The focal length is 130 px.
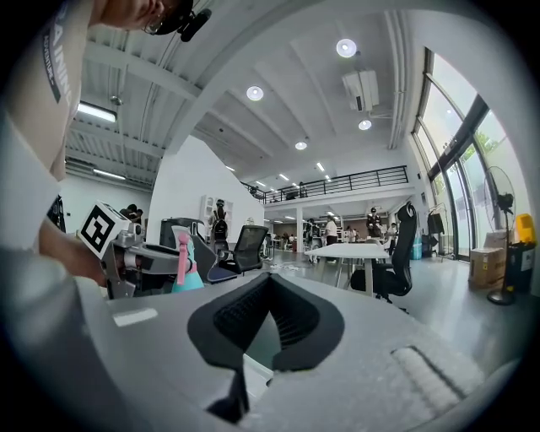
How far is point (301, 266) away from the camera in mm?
3361

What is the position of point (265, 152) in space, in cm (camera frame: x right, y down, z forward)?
(-28.1, -348.1, 689.9)

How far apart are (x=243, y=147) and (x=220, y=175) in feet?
12.044

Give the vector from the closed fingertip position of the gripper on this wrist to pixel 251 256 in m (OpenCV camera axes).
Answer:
(-0.238, 0.529, 1.535)

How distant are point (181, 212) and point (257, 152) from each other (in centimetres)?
583.7

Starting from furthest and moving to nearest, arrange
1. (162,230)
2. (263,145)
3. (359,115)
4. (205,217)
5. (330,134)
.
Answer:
(263,145), (330,134), (359,115), (205,217), (162,230)

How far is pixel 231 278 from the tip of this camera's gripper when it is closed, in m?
1.298

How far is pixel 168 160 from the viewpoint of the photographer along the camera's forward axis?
2.071 m

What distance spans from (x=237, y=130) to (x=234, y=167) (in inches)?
115.41

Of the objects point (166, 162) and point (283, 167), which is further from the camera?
point (283, 167)

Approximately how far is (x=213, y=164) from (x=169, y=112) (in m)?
2.322

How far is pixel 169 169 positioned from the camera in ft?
6.888

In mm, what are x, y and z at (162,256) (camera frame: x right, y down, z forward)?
(-156, 63, 148)

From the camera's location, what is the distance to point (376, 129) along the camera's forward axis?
4104 millimetres

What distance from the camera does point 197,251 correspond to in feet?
3.394

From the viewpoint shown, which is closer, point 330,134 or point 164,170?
point 164,170

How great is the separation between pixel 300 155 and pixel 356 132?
9.978 ft

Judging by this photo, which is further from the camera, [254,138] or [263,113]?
[254,138]

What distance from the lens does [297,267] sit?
10.501 feet

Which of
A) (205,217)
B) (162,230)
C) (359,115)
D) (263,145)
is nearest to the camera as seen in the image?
(162,230)

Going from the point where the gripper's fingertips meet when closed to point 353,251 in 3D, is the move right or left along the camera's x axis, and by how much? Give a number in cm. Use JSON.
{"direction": "right", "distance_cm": 62.9}

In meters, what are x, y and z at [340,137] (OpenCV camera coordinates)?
(3.410, -3.663, 5.249)

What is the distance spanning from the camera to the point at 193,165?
3048 mm

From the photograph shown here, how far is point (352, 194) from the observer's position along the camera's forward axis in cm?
475.0

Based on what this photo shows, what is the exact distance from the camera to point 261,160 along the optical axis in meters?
7.699

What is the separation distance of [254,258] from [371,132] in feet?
23.005

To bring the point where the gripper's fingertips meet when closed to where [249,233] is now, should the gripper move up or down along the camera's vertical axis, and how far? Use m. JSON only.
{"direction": "down", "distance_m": 0.188}
